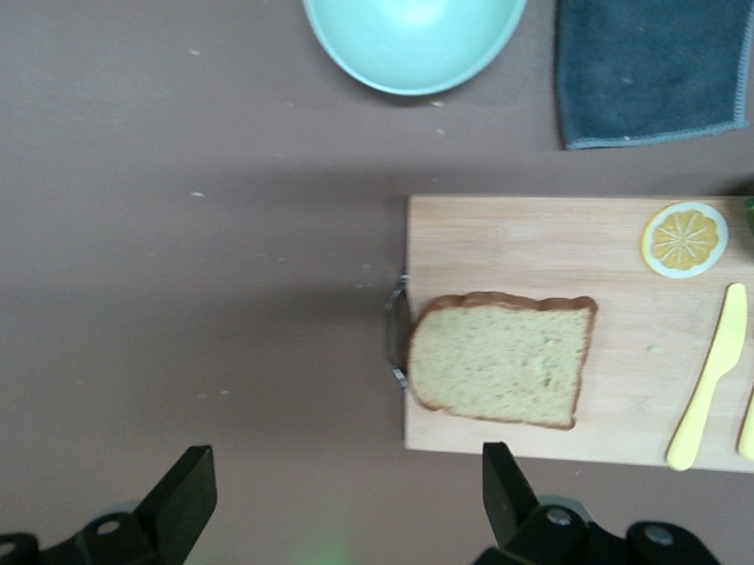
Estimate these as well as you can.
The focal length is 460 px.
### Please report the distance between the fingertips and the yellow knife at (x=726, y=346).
35.2 centimetres in a straight line.

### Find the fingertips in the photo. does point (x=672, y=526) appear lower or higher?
In the photo, point (x=672, y=526) appears lower than the fingertips.

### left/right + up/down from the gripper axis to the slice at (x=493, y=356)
Move the gripper 10.6 centimetres right and 2.4 centimetres down.

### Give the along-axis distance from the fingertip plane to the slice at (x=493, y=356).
About 20.8 centimetres.

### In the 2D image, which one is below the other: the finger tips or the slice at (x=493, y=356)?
In the 2D image, the finger tips are below the slice at (x=493, y=356).

